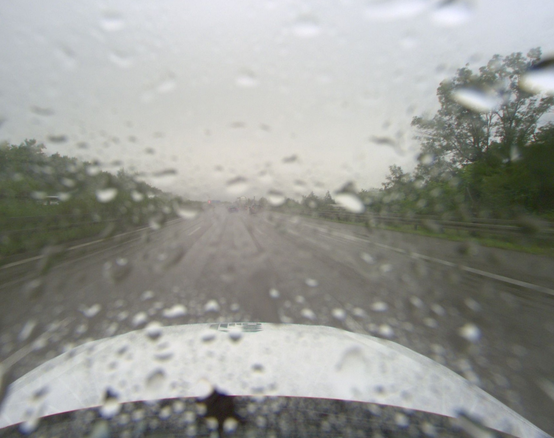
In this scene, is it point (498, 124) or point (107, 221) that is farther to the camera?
point (498, 124)

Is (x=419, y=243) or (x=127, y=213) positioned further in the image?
(x=127, y=213)

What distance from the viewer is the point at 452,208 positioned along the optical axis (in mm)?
22691

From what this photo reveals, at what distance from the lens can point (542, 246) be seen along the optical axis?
444 inches

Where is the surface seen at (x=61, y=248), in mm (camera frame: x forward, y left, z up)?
(11193, 8321, -1113)

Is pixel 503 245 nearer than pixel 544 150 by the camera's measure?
Yes

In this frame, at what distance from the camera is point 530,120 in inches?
1447

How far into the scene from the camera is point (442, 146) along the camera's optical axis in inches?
1518

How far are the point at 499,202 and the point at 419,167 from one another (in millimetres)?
30706

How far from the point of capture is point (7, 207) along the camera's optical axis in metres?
10.6

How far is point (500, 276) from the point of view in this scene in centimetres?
738

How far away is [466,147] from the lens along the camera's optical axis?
39.4 metres

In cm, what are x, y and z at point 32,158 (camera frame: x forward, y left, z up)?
(3937, 3416, 839)

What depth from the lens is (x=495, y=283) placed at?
6.71 meters

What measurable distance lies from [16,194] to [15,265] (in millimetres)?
6436

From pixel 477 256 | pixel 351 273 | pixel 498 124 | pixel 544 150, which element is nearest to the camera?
pixel 351 273

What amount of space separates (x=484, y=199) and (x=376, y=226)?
565cm

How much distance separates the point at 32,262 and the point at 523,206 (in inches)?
707

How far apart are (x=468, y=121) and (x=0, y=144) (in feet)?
193

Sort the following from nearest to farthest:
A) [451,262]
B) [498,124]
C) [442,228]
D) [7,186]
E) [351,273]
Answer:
[351,273] → [451,262] → [7,186] → [442,228] → [498,124]

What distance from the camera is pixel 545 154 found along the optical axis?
1550 inches

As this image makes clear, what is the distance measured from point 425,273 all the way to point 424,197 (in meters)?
19.0

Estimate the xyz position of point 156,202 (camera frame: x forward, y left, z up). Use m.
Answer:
(28.33, 11.48, 1.59)
